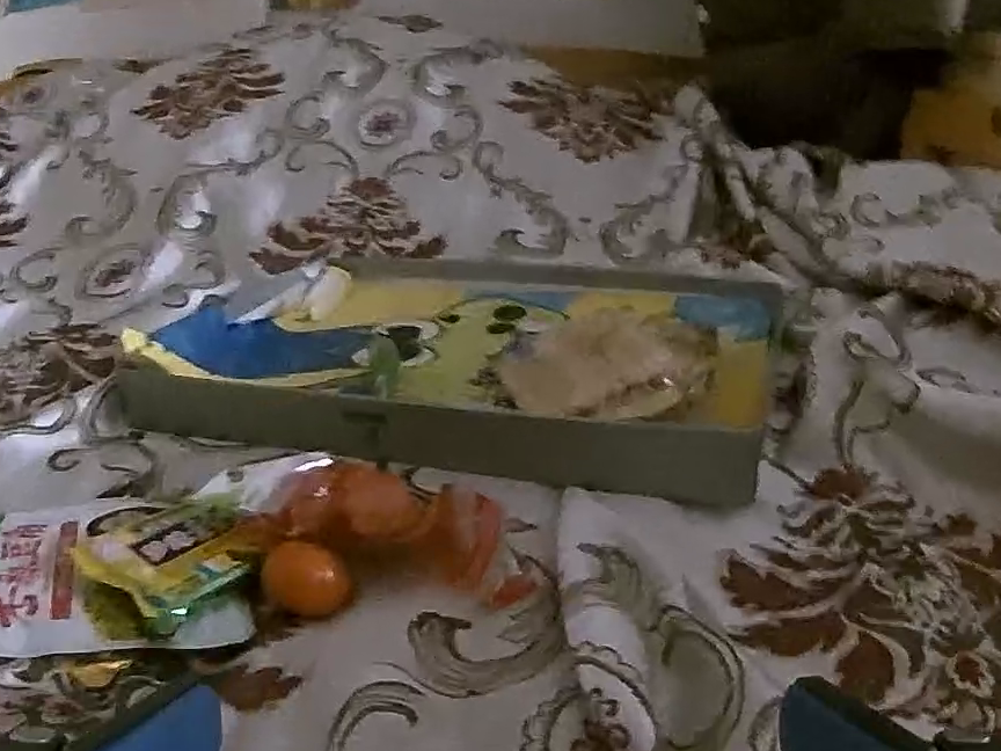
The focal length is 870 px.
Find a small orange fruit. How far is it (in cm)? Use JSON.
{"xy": [307, 578], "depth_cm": 31.8}
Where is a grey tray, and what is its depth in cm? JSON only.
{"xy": [443, 440], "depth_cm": 39.9}
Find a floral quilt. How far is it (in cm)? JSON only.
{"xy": [894, 556], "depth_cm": 33.1}
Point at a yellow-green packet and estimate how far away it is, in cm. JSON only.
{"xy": [167, 563], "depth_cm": 30.8}
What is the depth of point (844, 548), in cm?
35.5
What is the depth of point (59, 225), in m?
0.678
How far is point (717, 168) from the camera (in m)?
0.800
